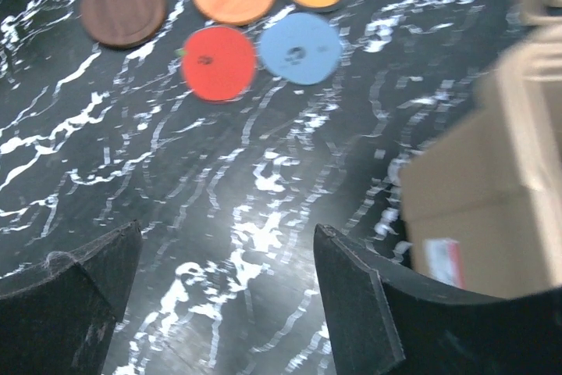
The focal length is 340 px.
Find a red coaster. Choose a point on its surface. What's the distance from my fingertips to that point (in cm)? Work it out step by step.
Where the fingertips would meet: at (224, 231), depth ≈ 14.9 cm
Red coaster: at (220, 51), depth ≈ 35.4 cm
Forward = object depth − fingertip depth = 35.4 − 14.9 = 20.5 cm
Right of the fingertips ≈ -1.5 cm
Down from the fingertips ≈ -16.4 cm
Total distance = √(forward² + right² + down²) = √(20.5² + (-1.5)² + (-16.4)²) = 26.3 cm
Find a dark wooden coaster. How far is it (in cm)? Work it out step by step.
Position in the image: (121, 23)
Edge pixels: (83, 24), (161, 24)
Size in the image = 161 − 83 = 78 px
Real size ≈ 8.4 cm
Distance = focal length × real size / size in the image = 340 × 8.4 / 78 = 36.6 cm
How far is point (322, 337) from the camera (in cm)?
29.9
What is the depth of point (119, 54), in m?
0.353
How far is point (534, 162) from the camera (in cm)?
15.5
